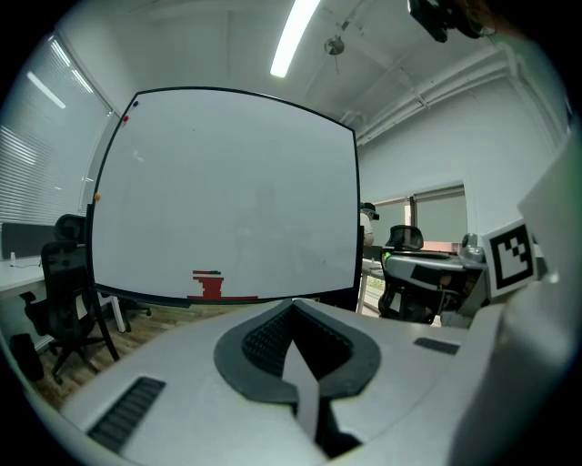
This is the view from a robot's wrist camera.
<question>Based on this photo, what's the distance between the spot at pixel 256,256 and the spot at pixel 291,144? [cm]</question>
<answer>The distance is about 47.6 centimetres.</answer>
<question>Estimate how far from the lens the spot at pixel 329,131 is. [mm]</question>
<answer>Close to 599 millimetres.</answer>
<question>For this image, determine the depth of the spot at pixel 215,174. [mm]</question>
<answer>419 millimetres or so.</answer>
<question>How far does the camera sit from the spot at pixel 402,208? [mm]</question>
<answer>1765 millimetres.</answer>
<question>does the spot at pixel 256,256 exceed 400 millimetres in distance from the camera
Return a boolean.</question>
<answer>True</answer>
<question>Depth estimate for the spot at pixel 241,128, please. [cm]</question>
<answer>Roughly 44.9 centimetres from the viewpoint.</answer>
